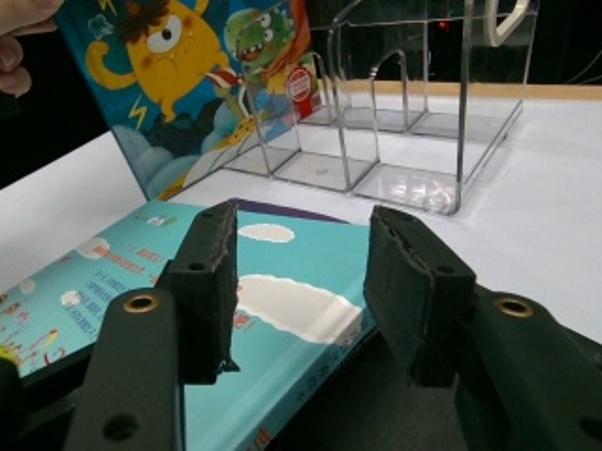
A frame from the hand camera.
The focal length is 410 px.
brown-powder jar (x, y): not found
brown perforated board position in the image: not visible
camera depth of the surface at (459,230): 260 millimeters
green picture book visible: Y
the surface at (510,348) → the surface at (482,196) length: 240 millimeters
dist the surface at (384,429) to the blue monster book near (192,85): 307 millimeters
